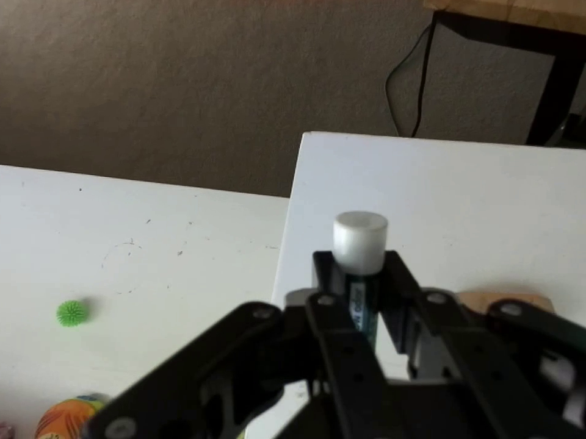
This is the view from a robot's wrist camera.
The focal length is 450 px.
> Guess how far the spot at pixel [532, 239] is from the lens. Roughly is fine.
Around 33 cm.
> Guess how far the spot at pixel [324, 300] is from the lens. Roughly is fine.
Around 13 cm.
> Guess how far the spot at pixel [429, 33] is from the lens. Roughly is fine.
Around 156 cm.
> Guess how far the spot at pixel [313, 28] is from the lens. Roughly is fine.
Around 166 cm.
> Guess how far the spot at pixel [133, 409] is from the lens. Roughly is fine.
Around 9 cm.
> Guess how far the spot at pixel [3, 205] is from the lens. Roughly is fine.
Around 70 cm.
